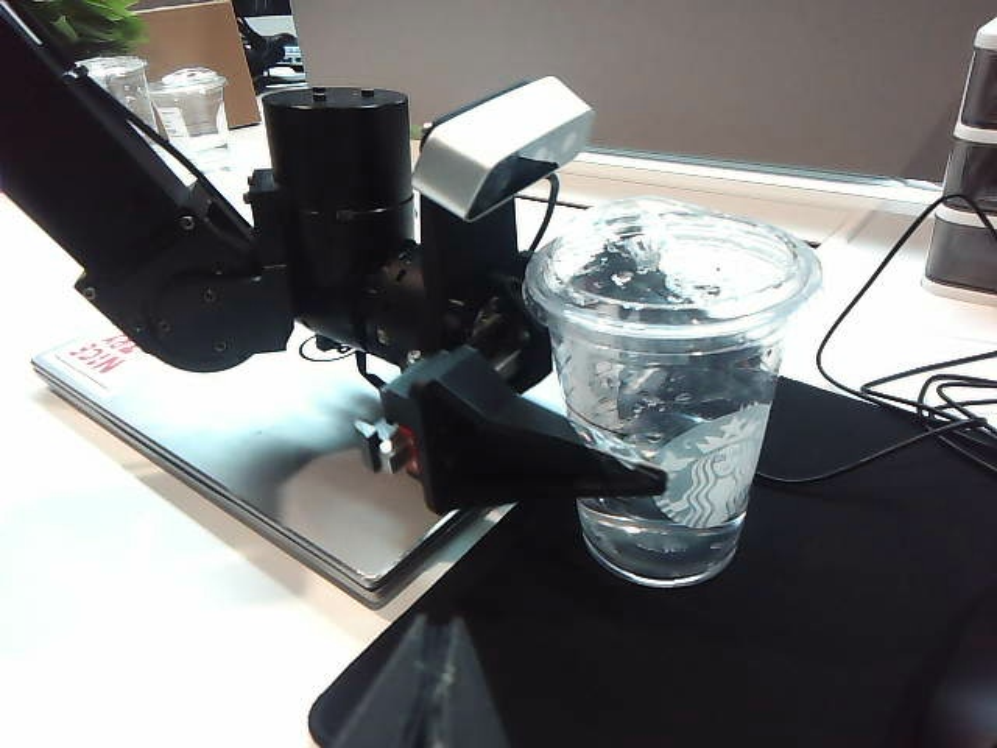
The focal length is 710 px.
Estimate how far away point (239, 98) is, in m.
1.084
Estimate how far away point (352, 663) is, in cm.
25.1
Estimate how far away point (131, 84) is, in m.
0.704
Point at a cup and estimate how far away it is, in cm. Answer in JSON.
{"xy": [665, 299], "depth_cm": 20.8}
